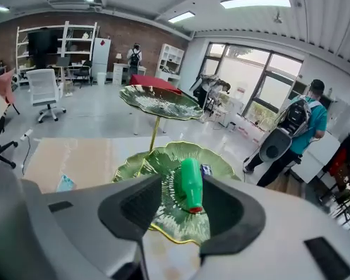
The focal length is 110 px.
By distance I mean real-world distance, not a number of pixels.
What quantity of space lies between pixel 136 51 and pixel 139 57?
0.235m

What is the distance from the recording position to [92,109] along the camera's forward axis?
6.087 ft

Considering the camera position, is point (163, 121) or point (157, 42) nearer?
point (163, 121)

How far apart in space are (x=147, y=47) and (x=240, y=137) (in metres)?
4.731

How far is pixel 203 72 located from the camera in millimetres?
3839

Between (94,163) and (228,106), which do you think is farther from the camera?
(228,106)

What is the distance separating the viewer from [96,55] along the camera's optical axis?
2.398m

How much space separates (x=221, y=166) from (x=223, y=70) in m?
4.156

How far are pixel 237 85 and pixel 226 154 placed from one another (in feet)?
6.250

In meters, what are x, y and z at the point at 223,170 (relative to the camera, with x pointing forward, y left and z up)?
(0.226, -0.107, -0.072)

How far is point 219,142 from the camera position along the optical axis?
215.0cm

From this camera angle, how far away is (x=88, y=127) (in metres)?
1.461

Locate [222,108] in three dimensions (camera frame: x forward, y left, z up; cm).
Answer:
(280.7, -135.5, 89.8)

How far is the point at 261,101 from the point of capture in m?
2.309

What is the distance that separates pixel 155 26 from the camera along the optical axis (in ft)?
9.188

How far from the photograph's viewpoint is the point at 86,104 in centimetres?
189.0

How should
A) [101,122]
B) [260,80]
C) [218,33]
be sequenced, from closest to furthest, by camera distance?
[101,122], [260,80], [218,33]
